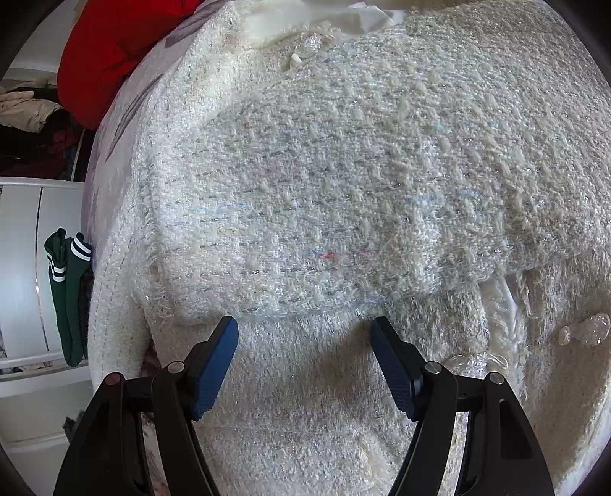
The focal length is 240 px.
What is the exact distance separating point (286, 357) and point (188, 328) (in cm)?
15.7

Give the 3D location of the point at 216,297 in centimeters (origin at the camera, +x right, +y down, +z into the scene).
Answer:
(-11.4, 5.0, 29.4)

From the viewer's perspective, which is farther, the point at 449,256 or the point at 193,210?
the point at 193,210

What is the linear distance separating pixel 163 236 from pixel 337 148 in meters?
0.274

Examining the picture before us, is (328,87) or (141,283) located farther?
(141,283)

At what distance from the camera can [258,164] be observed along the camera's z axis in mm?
277

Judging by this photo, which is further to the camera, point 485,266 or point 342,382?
point 342,382

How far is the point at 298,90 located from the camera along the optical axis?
24.7 centimetres

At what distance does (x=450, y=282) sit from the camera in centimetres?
19.1

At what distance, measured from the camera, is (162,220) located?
311 millimetres

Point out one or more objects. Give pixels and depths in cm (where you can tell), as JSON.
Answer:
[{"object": "cream tweed jacket", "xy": [343, 171], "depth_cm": 24.0}, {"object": "red garment", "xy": [110, 53]}, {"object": "pale patterned blanket", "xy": [114, 126]}]

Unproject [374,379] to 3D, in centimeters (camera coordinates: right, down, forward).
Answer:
(8.4, 14.4, 24.6)

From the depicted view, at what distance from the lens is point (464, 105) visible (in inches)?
6.67

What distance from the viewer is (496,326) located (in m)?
0.190

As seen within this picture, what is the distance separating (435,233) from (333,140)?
14.9cm

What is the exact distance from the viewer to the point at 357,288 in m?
0.240

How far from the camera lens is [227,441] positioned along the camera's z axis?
29.6 centimetres

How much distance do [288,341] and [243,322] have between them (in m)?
0.067
